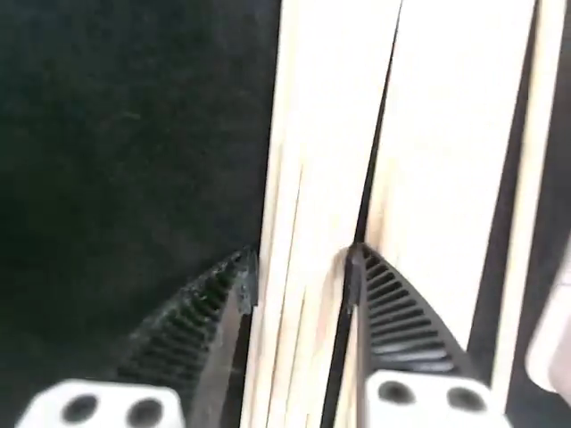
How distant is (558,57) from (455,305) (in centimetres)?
8.2

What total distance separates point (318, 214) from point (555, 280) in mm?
86

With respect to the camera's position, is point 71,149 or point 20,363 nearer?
point 71,149

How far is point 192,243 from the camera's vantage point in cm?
11.8

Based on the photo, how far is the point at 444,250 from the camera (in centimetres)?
13.2

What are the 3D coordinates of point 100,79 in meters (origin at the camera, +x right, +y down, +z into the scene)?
(-0.044, -0.032, 0.099)

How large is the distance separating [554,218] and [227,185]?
0.104 metres

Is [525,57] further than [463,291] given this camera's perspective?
No

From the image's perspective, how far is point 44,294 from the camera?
0.118 meters

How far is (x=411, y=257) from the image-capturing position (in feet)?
0.432

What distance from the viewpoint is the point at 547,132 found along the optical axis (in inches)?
4.71

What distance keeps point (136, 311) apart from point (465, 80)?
11.8 cm

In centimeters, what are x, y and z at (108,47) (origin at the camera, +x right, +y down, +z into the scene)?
(-4.1, -3.9, 9.7)

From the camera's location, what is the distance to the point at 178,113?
0.104 meters

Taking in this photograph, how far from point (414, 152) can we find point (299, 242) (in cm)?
4.4

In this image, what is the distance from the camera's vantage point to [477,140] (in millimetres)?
120

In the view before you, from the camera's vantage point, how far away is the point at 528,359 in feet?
0.479

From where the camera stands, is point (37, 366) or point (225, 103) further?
point (37, 366)

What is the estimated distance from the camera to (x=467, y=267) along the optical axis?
0.135 metres

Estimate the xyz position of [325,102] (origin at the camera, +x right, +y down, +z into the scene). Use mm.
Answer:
(12, -30, 112)

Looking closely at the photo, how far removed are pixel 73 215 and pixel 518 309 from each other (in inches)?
5.73
